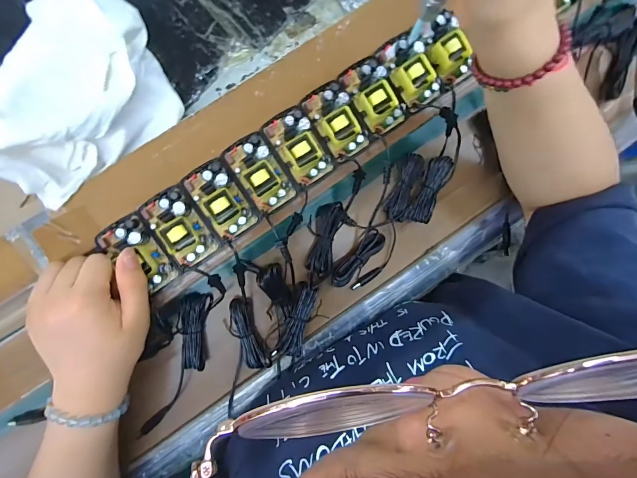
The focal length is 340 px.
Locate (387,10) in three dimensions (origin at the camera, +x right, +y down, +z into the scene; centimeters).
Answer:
(6.5, -21.5, 31.9)

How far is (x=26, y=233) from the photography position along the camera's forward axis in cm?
28.6

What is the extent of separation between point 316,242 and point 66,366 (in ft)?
0.777

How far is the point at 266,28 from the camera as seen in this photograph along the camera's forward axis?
0.353 meters

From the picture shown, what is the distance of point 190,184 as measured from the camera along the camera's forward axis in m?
0.294

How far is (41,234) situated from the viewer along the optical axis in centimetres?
28.6

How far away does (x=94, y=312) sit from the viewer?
24.6cm

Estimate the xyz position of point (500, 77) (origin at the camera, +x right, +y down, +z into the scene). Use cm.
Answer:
(12.1, -10.7, 22.6)

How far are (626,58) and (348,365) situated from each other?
466mm

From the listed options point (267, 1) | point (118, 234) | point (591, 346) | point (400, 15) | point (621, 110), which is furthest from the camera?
point (621, 110)

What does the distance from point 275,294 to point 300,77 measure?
0.213 metres

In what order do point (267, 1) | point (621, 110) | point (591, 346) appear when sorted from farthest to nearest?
point (621, 110) > point (267, 1) > point (591, 346)

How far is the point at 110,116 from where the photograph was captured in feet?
0.868

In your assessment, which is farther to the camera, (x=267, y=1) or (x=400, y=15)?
(x=267, y=1)

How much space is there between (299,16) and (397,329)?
33.8 cm

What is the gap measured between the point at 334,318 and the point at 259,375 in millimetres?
98

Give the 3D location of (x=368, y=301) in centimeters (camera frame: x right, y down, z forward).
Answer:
(5.5, 6.8, 37.2)

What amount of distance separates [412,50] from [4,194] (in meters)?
0.400

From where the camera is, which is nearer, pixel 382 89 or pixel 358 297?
pixel 382 89

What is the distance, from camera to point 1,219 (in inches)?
12.57

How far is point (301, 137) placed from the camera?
295mm

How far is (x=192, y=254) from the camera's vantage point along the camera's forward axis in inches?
11.22

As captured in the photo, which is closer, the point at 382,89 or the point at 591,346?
the point at 591,346
